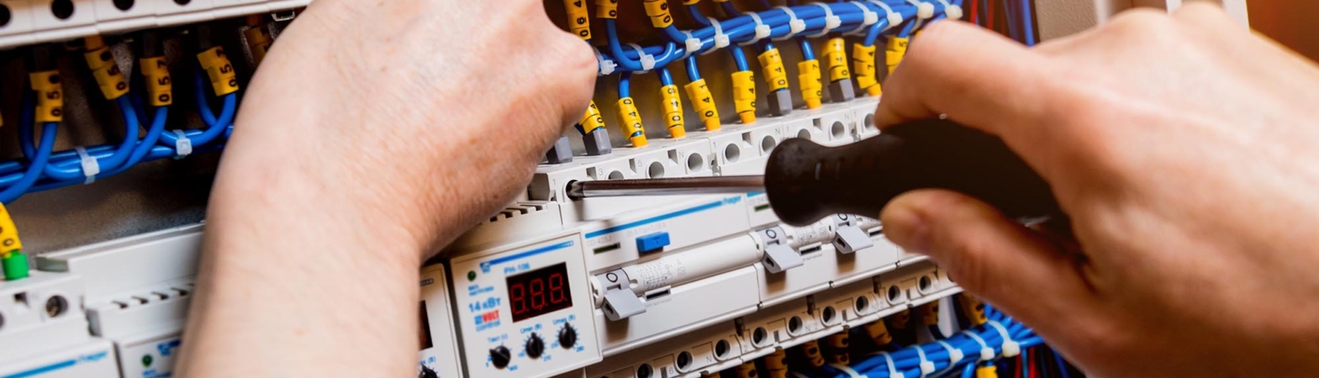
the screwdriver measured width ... 2.4 centimetres
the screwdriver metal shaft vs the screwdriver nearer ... the screwdriver
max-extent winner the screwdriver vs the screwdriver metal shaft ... the screwdriver
